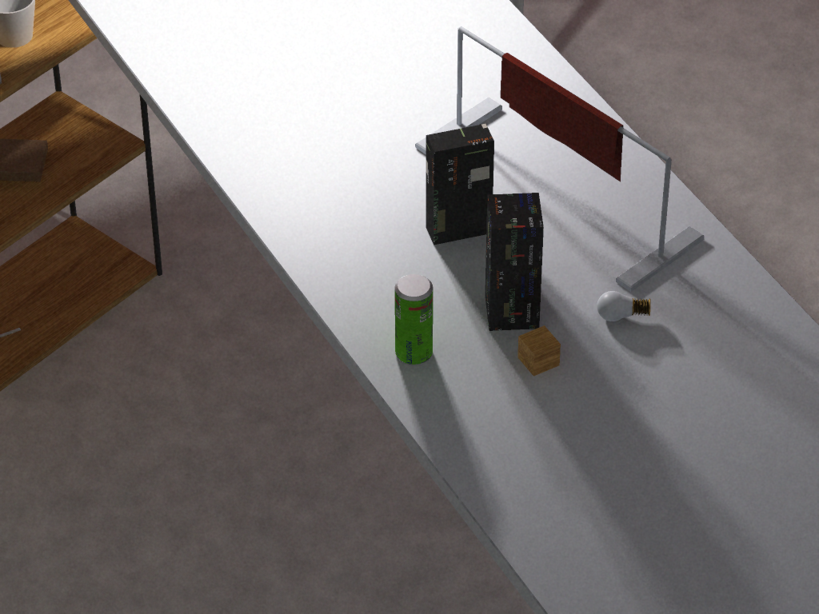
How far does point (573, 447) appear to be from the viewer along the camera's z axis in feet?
12.112

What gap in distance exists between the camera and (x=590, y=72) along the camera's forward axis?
18.480ft

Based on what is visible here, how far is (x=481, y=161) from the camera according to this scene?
3897 millimetres

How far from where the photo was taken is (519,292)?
3.803 m

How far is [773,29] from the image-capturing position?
5.735 metres

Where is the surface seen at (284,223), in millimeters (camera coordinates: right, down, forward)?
(-187, -125, 4020)

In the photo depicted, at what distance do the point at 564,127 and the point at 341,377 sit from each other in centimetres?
117.1

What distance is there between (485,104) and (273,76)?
1.134 ft

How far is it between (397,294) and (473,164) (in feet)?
0.916

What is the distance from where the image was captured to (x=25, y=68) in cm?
462.2

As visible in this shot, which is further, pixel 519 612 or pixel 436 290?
pixel 519 612

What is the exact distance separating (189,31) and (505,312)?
846mm

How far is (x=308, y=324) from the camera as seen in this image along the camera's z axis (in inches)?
200.66

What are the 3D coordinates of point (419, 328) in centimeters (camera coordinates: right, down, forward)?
(1.4, 3.0, 375.1)

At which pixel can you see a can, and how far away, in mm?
[413,319], 3738 mm

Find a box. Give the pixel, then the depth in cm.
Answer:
[513,261], 376.1 cm

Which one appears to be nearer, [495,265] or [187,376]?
[495,265]

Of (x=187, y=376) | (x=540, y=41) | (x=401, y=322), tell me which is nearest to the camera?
(x=401, y=322)

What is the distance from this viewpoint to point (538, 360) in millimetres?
3773
